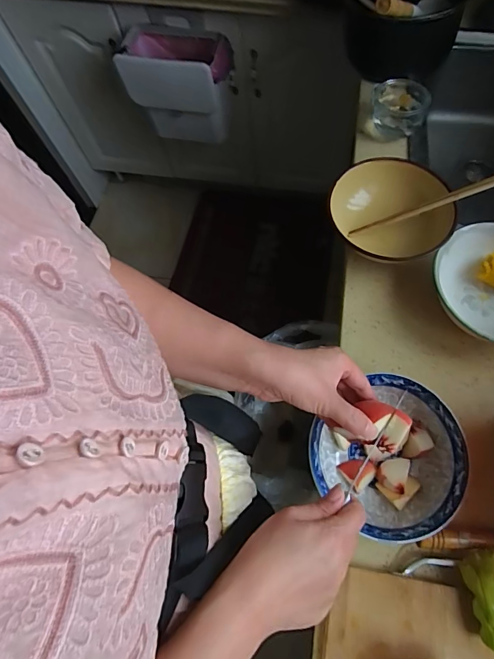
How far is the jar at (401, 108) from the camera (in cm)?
71.8
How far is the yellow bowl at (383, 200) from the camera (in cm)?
58.7
